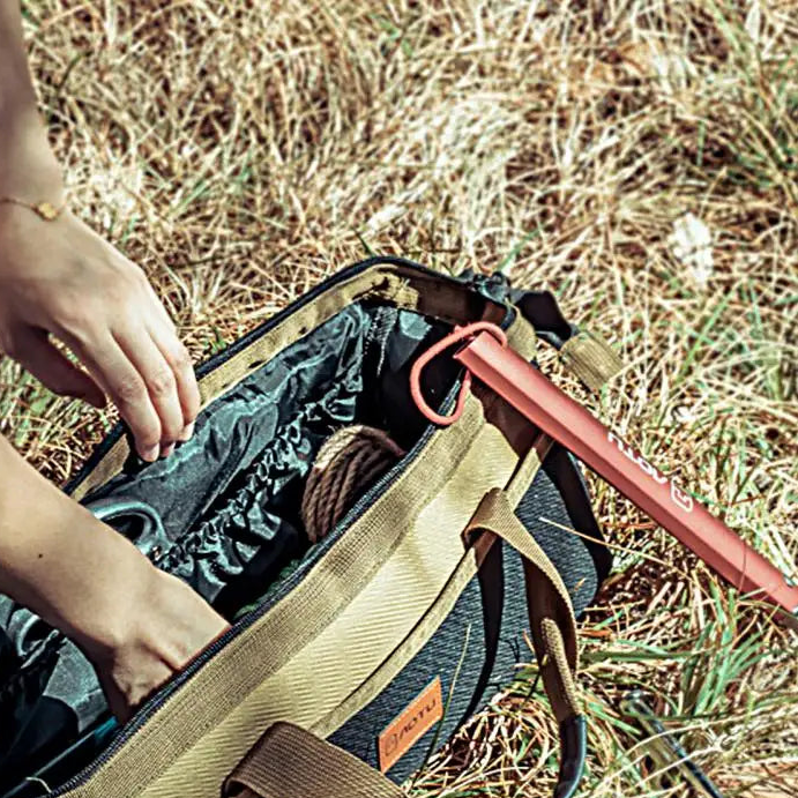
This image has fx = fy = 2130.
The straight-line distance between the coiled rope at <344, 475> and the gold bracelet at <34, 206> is 0.25m.
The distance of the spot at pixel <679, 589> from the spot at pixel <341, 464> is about 0.26m.
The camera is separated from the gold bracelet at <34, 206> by 1.29m.
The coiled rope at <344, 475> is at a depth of 1.26m.
